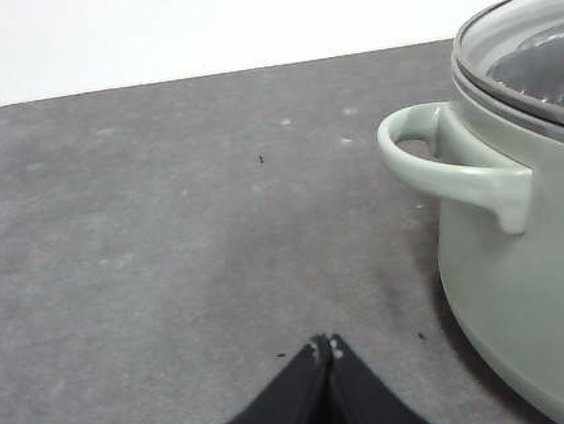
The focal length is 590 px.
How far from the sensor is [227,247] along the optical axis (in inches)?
15.79

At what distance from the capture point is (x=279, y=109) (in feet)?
2.004

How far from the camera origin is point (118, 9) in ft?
2.353

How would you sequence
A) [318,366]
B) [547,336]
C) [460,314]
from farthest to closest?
[460,314], [547,336], [318,366]

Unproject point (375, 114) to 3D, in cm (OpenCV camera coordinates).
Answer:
(8.9, -9.3, 56.2)

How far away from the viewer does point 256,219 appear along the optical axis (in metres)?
0.426

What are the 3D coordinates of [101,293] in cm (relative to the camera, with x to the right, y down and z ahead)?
(-11.2, 5.1, 37.6)

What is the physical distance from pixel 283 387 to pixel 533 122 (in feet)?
0.421

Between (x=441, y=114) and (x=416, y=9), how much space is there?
1.788 ft

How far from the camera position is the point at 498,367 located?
240mm

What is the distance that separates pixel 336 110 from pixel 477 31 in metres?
0.303

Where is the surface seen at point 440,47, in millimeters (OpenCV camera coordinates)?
(191, -199, 708)

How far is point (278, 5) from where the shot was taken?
28.47 inches

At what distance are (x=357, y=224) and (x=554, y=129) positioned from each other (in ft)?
0.748

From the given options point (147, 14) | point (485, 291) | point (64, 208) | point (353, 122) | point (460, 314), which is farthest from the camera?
point (147, 14)

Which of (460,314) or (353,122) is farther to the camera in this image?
(353,122)

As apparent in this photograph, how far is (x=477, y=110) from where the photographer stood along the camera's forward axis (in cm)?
21.2

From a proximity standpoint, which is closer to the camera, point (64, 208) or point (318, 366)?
point (318, 366)

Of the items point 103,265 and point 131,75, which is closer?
point 103,265

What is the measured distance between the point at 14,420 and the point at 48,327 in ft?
0.228

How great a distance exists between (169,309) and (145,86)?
1.512ft

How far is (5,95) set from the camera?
0.760 m

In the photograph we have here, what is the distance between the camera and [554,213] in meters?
0.184
